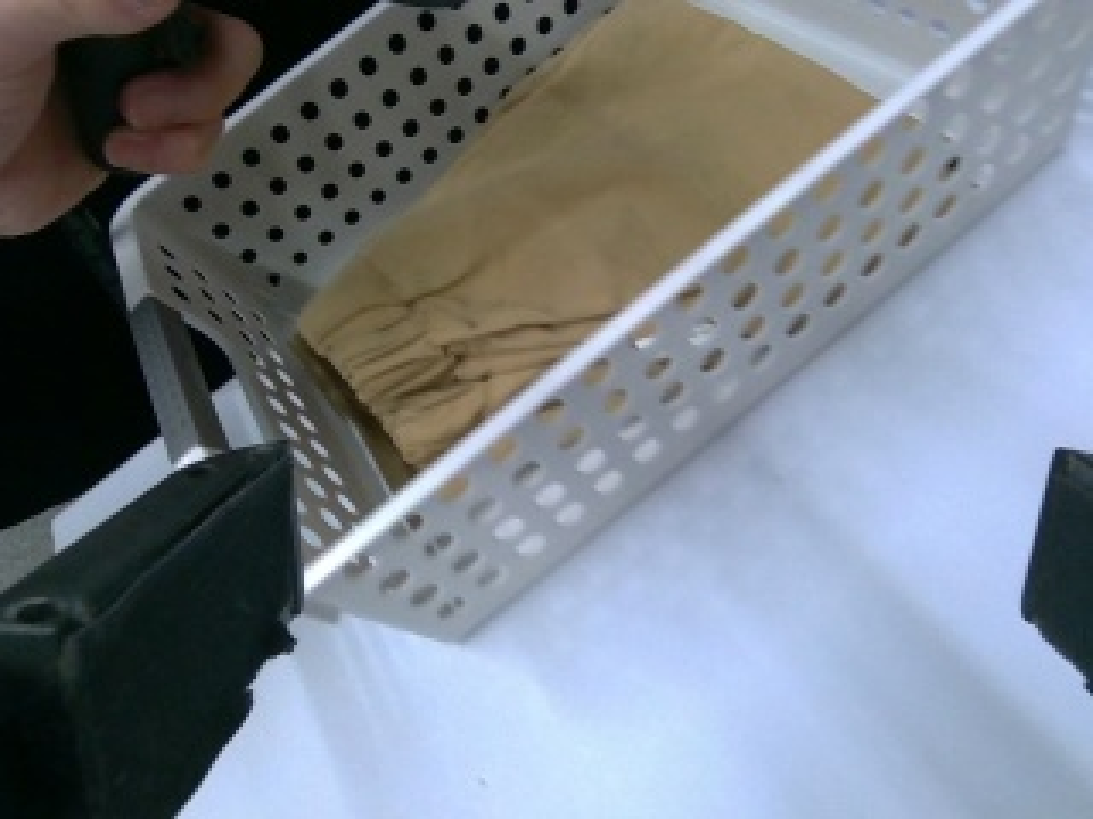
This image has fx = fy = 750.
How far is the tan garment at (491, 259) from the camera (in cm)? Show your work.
Actual size: about 20.9 cm
Endpoints: (345, 378), (763, 41)
Apparent size = sqrt((763 - 345)^2 + (378 - 41)^2) = 537 px
Distance = focal length * actual size / apparent size = 750 * 20.9 / 537 = 29.2 cm
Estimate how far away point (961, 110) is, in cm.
19.8
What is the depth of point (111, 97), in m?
0.200
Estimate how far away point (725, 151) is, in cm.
27.7
